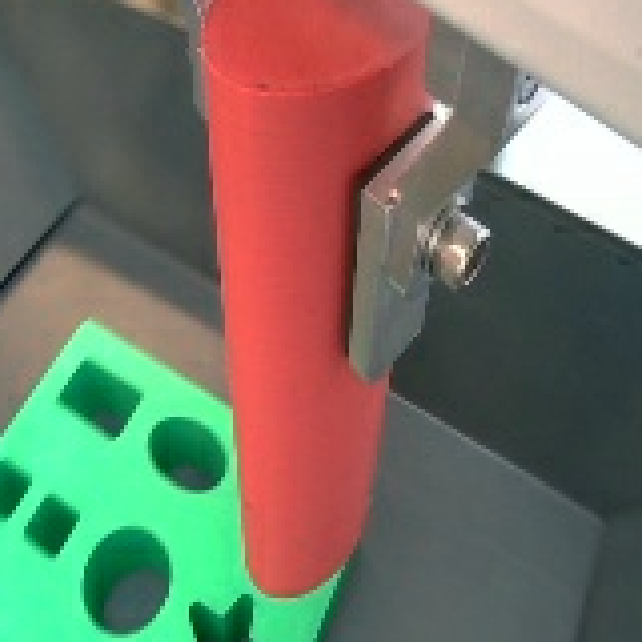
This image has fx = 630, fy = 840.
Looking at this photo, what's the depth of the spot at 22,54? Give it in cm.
The distance between the lens and the spot at 22,54 is 54.2 cm.
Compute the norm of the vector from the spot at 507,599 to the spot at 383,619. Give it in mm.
Between the spot at 507,599 and the spot at 383,619, the distance is 87 mm.
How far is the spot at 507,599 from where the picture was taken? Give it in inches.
The spot at 507,599 is at a depth of 16.7 in.
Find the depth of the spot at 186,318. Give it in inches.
The spot at 186,318 is at a depth of 20.6 in.
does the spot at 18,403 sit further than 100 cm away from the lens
Nope.
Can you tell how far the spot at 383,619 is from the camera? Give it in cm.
The spot at 383,619 has a depth from the camera of 41.0 cm.
